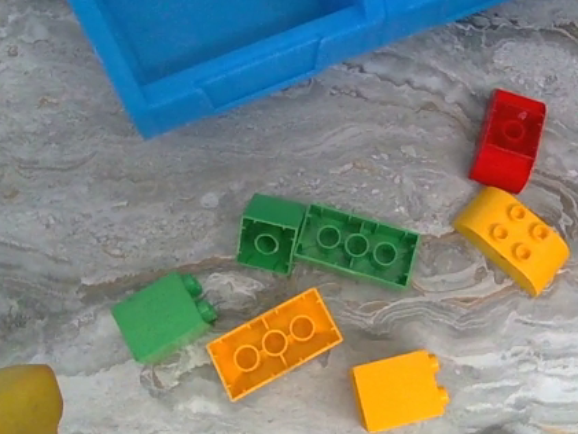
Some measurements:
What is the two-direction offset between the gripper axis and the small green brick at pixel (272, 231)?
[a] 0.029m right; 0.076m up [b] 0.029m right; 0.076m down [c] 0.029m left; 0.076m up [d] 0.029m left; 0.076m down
[d] 0.029m left; 0.076m down
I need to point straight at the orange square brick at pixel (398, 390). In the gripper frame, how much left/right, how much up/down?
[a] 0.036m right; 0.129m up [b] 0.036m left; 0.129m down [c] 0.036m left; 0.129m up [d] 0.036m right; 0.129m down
[d] 0.036m right; 0.129m down
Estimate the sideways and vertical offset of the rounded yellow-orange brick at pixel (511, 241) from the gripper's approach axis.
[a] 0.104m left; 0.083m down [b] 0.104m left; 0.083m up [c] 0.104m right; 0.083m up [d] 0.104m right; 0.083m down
[d] 0.104m right; 0.083m down
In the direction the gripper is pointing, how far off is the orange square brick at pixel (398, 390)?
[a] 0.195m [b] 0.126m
[b] 0.126m
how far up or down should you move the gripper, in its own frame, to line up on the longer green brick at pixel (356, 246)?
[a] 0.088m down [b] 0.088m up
[a] 0.088m down
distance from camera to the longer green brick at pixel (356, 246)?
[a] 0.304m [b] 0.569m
[a] 0.304m
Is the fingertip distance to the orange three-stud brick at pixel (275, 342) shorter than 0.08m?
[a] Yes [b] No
[b] No
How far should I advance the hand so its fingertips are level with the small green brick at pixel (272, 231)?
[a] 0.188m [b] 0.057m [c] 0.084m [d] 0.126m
[a] 0.188m
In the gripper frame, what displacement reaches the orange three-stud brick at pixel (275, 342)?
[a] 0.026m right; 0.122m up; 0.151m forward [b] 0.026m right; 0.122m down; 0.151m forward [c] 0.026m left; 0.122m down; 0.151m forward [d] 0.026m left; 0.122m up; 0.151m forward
[c] 0.026m left; 0.122m down; 0.151m forward
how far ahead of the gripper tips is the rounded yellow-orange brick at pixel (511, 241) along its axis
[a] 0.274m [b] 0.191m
[b] 0.191m
